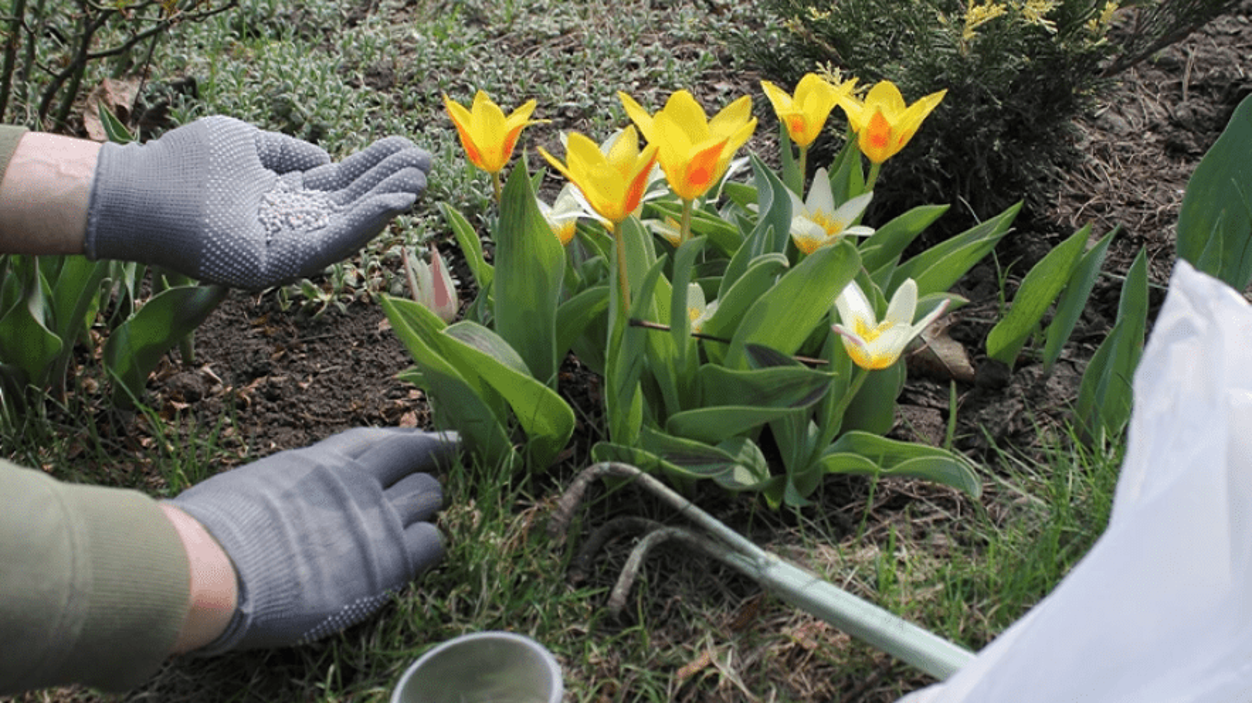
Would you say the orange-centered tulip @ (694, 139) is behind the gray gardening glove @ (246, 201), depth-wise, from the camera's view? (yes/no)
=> No
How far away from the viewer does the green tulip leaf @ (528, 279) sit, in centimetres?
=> 106.3 centimetres
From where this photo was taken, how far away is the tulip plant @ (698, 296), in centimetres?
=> 107.4 centimetres
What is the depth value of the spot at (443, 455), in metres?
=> 1.087 metres
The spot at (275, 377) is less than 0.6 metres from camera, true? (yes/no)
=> No
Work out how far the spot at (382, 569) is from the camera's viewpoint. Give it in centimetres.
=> 100.3 centimetres
